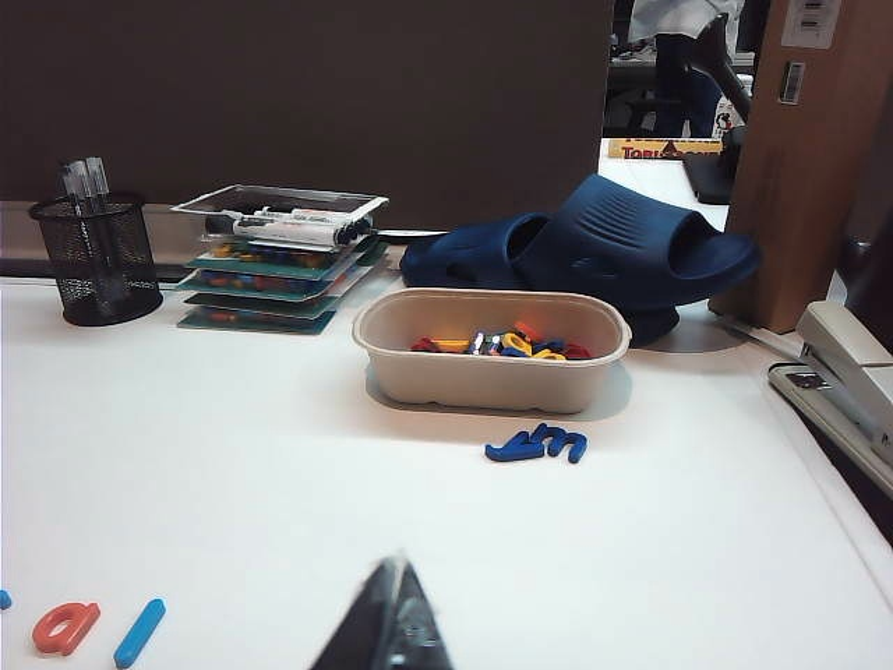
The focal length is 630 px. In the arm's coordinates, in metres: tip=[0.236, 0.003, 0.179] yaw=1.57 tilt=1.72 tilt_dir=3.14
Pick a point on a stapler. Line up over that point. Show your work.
Stapler: pixel (844, 369)
Going straight down, the gripper lands: below the image
Gap right in the image ≈ 0.243 m
Gap up in the image ≈ 0.284 m
Image right, in the arm's axes = (cos(yaw), sin(yaw)) = (cos(1.57), sin(1.57)) = (0.001, 1.000)
Image up, in the arm's axes = (-sin(yaw), cos(yaw)) = (-1.000, 0.001)
Move = gap right × image right + gap up × image up = 0.243 × (0.001, 1.000) + 0.284 × (-1.000, 0.001) = (-0.284, 0.243) m
Goal = tip + move = (0.236, 0.003) + (-0.284, 0.243) = (-0.048, 0.246) m
Length of the move = √((-0.284)² + 0.243²) = 0.374 m
Already lined up (within 0.02 m)? 0.374 ≥ 0.02, so no
